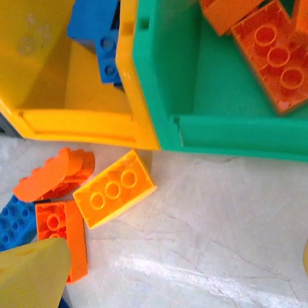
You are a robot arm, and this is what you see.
Is 4 inches more than the distance from the fingertips to the green container at x=262, y=135? Reply YES or NO. YES.
